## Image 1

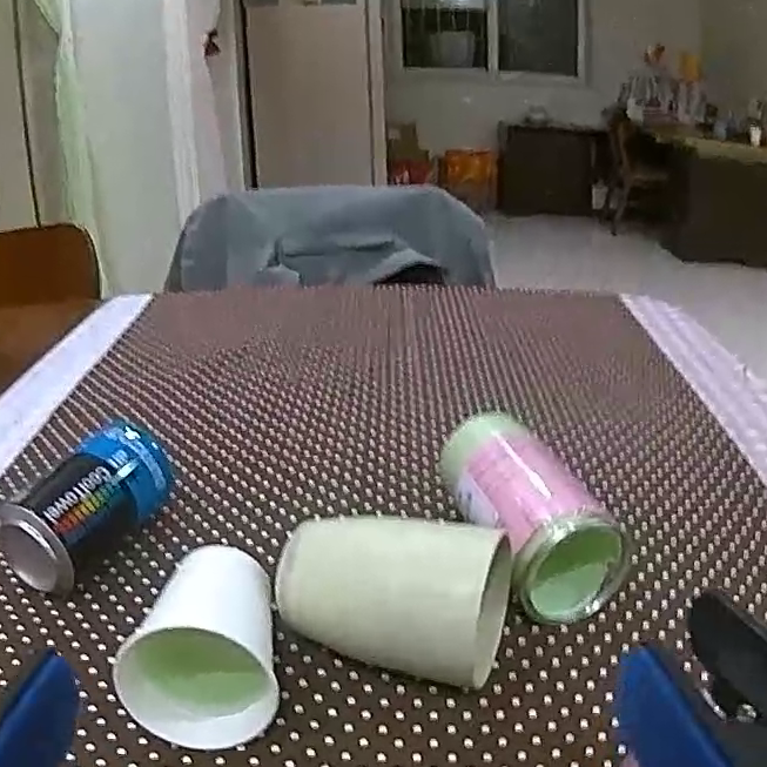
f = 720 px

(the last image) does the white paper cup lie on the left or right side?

left

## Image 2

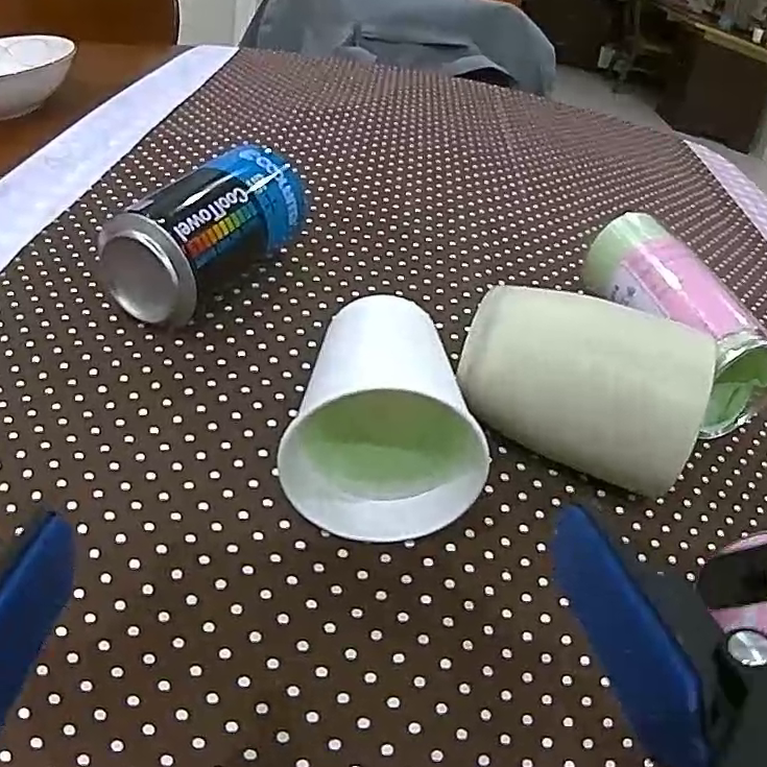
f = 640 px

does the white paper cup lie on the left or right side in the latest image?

right

